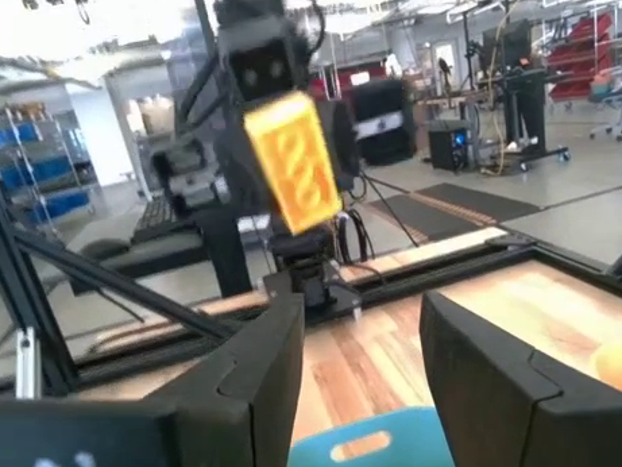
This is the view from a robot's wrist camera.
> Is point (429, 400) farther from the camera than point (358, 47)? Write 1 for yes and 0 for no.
0
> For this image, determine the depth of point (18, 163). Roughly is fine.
4.6 m
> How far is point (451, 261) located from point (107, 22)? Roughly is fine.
4.7 m
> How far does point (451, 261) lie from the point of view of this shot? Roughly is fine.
0.7 m
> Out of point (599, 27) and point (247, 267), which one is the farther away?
Point (599, 27)
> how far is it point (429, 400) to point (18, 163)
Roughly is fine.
5.3 m
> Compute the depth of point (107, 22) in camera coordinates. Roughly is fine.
4.3 m
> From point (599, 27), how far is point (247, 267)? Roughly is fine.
5.4 m
